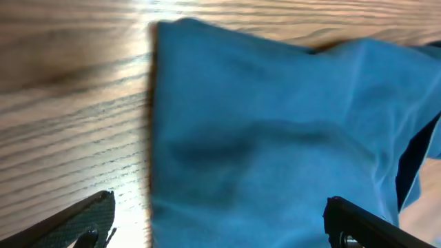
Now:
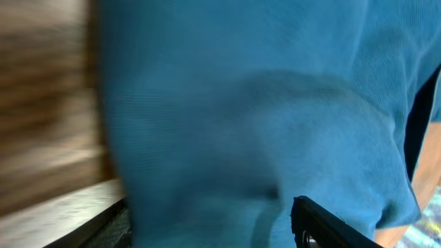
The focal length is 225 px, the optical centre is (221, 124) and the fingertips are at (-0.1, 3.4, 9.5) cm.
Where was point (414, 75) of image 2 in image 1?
[402, 126]
